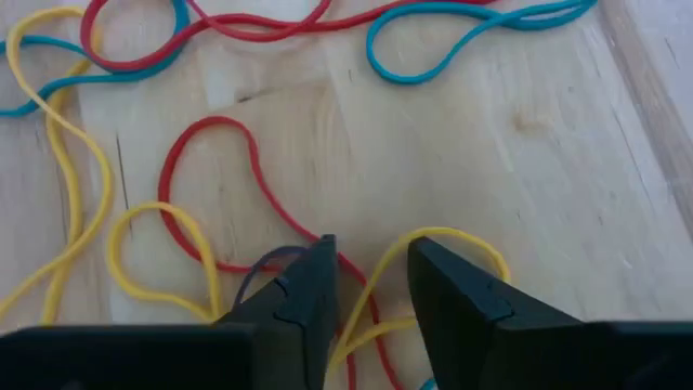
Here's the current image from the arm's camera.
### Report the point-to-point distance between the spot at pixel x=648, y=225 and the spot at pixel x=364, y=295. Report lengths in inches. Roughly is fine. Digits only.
3

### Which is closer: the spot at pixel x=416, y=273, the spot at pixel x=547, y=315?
spot at pixel x=547, y=315

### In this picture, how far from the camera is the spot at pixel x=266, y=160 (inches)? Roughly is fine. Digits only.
4

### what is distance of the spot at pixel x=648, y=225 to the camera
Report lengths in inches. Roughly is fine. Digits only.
4

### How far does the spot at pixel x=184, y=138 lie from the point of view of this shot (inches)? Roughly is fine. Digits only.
4

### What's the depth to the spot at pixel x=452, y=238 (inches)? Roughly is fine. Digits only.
4

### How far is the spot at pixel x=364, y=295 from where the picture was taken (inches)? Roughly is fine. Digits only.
4

